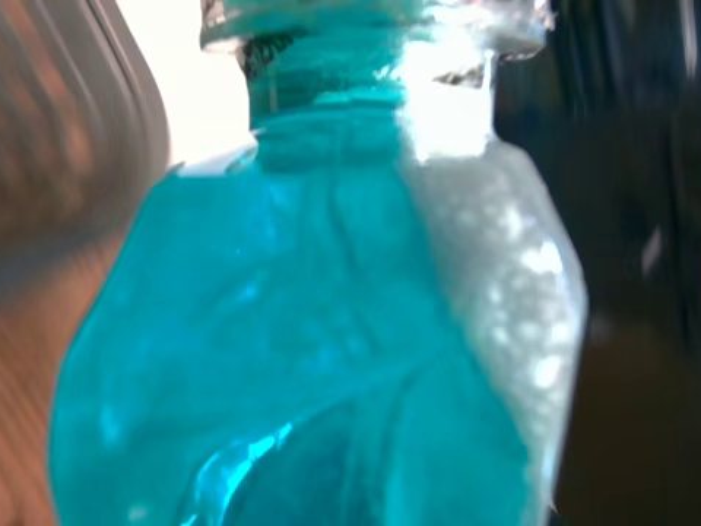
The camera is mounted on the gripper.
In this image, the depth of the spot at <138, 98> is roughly 0.233 m.
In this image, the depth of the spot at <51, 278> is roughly 0.468 m.
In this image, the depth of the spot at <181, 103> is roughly 0.536 m.
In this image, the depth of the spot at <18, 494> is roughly 0.393 m.
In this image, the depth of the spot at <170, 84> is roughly 0.529 m.
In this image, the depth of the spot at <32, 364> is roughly 0.429 m.
